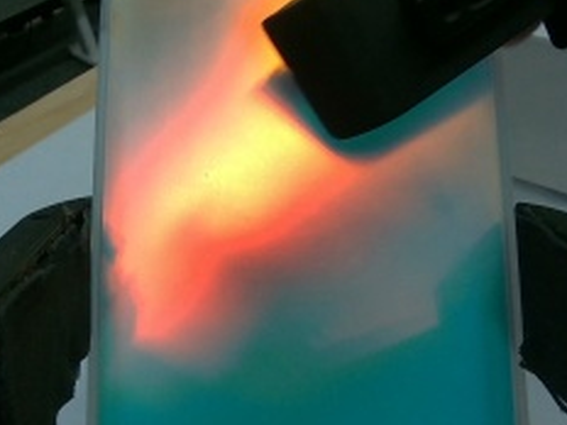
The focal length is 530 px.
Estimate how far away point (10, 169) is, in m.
0.394
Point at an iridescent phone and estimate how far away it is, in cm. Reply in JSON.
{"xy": [304, 379], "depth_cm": 8.1}
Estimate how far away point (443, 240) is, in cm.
8.4
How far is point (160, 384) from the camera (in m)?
0.081
